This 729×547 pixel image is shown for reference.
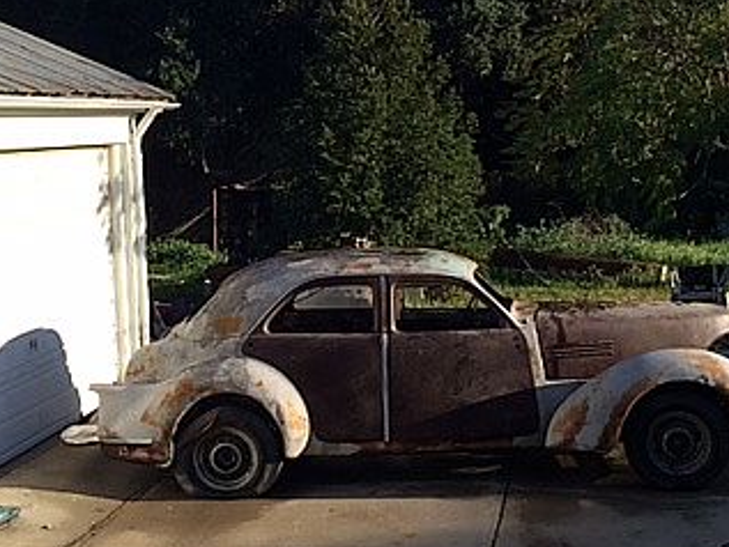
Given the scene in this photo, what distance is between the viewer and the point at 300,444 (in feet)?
30.1

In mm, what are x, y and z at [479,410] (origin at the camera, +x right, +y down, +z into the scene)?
(767, 913, 9237)

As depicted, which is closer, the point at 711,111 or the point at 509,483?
the point at 509,483

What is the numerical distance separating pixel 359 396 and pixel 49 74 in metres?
4.16

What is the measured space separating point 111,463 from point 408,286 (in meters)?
2.81

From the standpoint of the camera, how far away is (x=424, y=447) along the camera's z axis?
9280mm

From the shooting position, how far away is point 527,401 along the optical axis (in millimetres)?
9214

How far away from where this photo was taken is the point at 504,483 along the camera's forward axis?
946cm

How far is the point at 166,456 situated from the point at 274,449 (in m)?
0.71

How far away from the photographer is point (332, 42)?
18.1 metres

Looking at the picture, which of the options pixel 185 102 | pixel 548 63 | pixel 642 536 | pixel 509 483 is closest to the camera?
pixel 642 536

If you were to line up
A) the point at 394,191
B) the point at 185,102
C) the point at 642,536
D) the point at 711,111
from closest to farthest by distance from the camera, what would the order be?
1. the point at 642,536
2. the point at 711,111
3. the point at 394,191
4. the point at 185,102

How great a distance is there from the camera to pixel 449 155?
18165mm

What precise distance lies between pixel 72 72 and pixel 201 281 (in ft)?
28.1

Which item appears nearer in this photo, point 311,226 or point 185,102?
point 311,226

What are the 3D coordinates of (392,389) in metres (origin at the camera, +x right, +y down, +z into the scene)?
(0.18, 0.77, 9.24)

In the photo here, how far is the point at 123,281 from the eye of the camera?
41.7ft

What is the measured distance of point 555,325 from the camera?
9.37m

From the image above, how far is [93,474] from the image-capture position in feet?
33.2

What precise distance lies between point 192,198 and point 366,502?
72.0 feet

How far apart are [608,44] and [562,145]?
210 cm

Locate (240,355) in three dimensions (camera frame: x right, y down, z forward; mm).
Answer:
(-818, 541, 9248)

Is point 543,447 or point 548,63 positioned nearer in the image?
point 543,447
